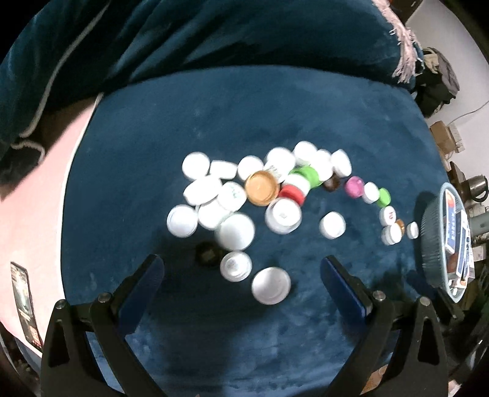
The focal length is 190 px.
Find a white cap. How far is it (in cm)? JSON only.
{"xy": [182, 216], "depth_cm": 19.1}
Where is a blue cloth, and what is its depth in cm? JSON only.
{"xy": [204, 338], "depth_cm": 16.2}
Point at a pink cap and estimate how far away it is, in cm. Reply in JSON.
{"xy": [354, 186], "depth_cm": 23.9}
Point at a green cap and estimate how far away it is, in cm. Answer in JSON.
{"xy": [384, 196], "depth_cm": 24.1}
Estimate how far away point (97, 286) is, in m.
0.16
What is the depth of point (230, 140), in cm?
24.3
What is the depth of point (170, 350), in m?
0.15
